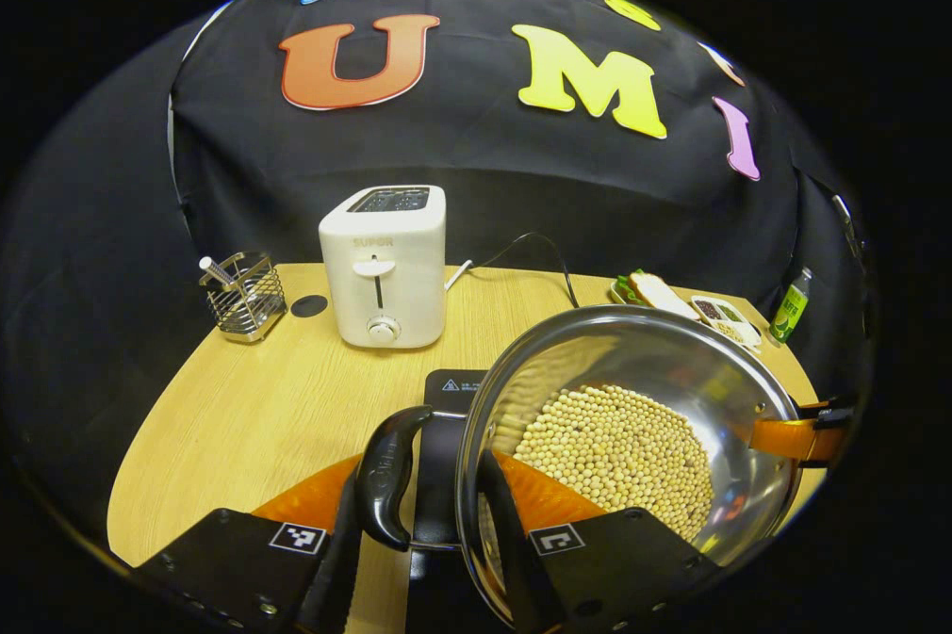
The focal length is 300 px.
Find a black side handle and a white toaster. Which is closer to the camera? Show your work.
Black side handle: at (384, 470), depth ~ 11.4 cm
White toaster: at (384, 228), depth ~ 22.9 cm
Depths: 11.4 < 22.9
Answer: black side handle
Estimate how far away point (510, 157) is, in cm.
42.9
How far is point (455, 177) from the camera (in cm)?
45.3
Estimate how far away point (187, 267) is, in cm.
43.9
